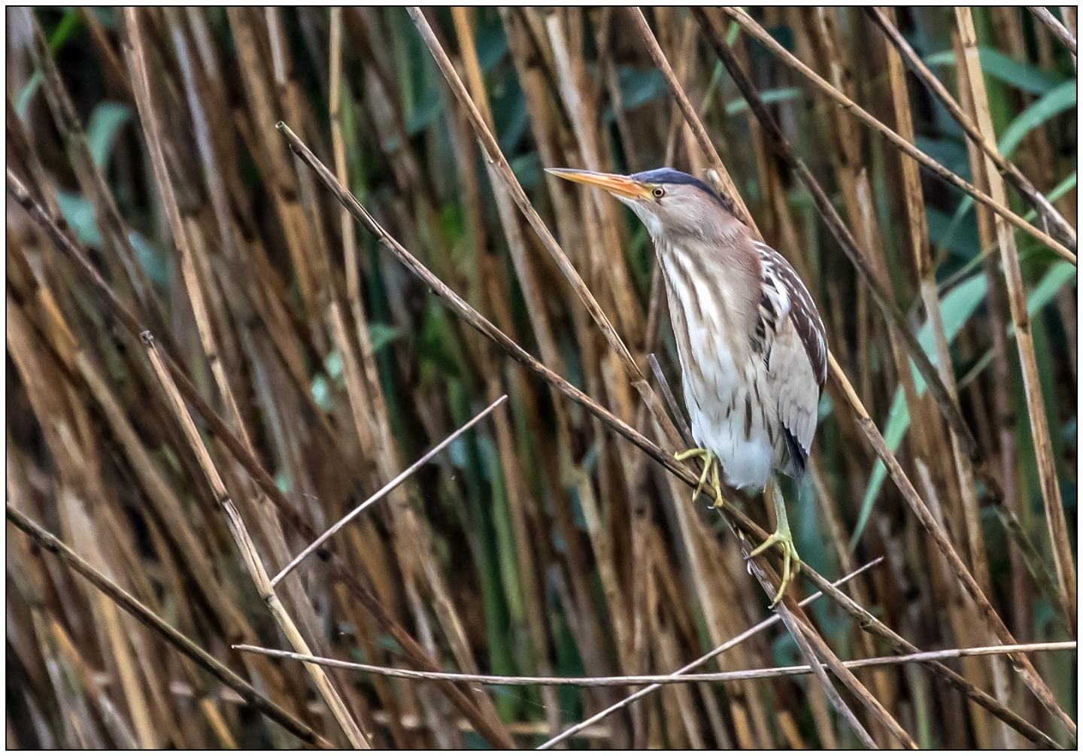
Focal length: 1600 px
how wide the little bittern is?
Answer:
0.082 m
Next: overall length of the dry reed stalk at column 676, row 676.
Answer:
0.385 m
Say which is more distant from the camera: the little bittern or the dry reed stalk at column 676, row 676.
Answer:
the little bittern
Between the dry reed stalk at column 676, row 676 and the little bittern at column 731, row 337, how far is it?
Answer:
0.241 m
